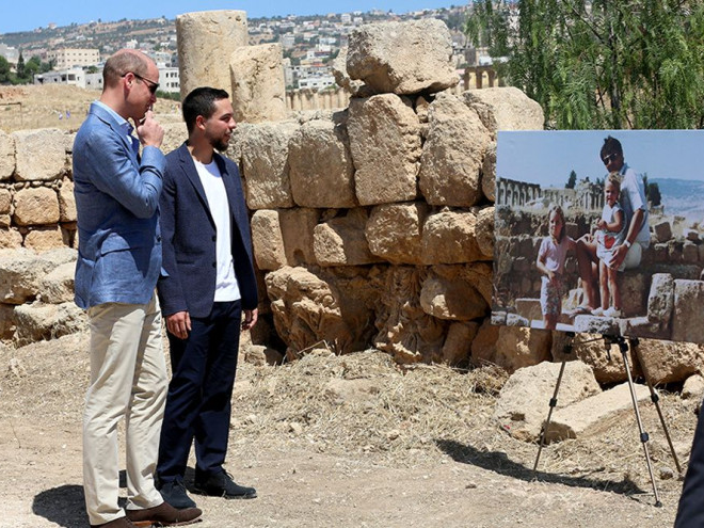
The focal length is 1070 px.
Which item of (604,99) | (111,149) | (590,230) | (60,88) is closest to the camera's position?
(111,149)

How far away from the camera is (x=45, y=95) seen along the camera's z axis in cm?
4369

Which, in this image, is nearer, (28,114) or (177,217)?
(177,217)

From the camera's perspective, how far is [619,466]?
18.9 ft

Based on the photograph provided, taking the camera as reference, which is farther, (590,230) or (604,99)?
(604,99)

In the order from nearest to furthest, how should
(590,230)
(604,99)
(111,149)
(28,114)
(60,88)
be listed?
1. (111,149)
2. (590,230)
3. (604,99)
4. (28,114)
5. (60,88)

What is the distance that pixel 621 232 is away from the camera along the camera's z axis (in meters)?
5.53

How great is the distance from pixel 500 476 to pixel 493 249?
1.69m

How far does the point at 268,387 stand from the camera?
748 centimetres

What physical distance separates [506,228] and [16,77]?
251ft

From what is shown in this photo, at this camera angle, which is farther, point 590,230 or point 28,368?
point 28,368

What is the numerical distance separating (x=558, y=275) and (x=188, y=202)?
2.01 metres

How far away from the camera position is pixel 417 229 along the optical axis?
7.50m

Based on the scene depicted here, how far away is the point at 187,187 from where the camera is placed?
533 centimetres

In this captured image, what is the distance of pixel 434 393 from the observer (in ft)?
23.1

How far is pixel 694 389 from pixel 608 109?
16.4 feet

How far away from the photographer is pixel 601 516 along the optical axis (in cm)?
512

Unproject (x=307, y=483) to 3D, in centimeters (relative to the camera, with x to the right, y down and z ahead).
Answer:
(-24, 119, 577)

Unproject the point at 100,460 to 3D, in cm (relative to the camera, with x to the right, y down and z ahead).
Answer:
(-112, 88, 475)

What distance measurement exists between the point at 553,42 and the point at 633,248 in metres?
5.69

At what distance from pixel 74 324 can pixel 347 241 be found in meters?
2.70

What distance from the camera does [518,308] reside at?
594cm

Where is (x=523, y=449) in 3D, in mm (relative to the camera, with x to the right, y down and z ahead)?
(989, 1072, 6180)
